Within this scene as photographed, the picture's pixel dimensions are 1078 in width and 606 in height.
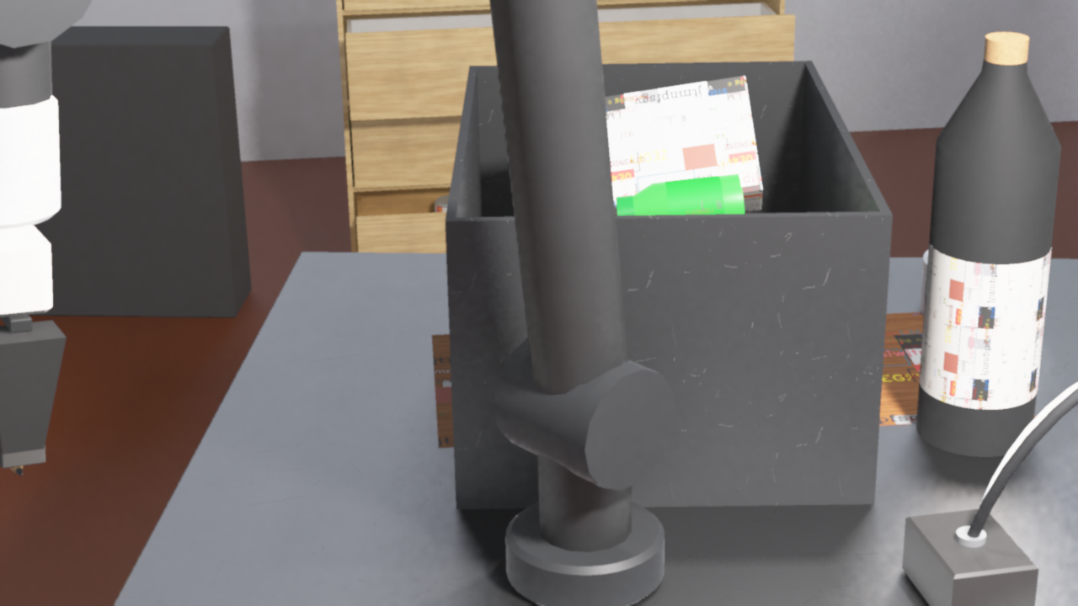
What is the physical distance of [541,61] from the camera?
1019 mm

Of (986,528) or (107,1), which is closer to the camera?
(986,528)

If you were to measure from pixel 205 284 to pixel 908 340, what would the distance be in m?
2.234

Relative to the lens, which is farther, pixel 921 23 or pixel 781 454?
pixel 921 23

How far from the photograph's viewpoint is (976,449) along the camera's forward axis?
1.348 meters

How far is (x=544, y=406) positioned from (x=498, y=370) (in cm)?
12.6

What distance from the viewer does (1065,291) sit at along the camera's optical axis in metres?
1.648

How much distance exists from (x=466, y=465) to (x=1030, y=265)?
0.431m

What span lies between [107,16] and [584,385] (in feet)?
11.461

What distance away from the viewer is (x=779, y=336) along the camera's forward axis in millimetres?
1236

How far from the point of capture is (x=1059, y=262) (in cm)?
171.7

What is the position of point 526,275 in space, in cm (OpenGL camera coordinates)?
(-0.7, 1.7, -109.7)

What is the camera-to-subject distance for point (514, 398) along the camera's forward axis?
1147 mm

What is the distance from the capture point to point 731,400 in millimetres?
1255

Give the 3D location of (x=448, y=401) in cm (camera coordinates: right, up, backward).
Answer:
(-7.3, -8.0, -145.3)

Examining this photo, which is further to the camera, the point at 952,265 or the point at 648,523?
the point at 952,265

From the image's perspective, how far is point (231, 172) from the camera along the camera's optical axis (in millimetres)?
3528
